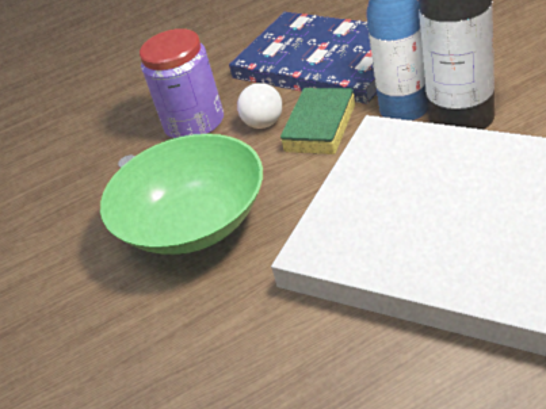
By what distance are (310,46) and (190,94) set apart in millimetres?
211

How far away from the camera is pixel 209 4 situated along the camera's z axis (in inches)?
50.54

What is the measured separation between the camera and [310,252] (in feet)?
2.51

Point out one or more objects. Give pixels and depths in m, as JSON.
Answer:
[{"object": "bowl", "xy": [183, 194], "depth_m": 0.915}, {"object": "book", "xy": [310, 56], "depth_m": 1.052}, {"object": "sponge", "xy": [317, 121], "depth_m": 0.935}, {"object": "bottle", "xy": [455, 10], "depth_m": 0.792}]

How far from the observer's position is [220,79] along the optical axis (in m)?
1.10

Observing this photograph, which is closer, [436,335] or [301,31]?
[436,335]

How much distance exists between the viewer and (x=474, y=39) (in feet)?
2.68

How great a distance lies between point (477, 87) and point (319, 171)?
200 millimetres

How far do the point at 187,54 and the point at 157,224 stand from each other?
0.21 m

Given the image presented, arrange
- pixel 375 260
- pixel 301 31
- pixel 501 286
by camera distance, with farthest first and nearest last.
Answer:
pixel 301 31 → pixel 375 260 → pixel 501 286

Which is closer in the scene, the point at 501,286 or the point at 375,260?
the point at 501,286

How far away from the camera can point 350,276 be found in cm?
73.2

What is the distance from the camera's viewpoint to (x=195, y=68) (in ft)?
3.09

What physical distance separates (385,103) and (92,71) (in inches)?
19.71

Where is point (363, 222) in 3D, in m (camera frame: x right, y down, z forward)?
(0.091, 0.018, 0.781)

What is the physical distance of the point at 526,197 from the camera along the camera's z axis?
763mm

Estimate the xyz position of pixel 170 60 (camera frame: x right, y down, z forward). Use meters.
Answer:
(-0.124, -0.174, 0.922)

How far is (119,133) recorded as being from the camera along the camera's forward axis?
1050mm
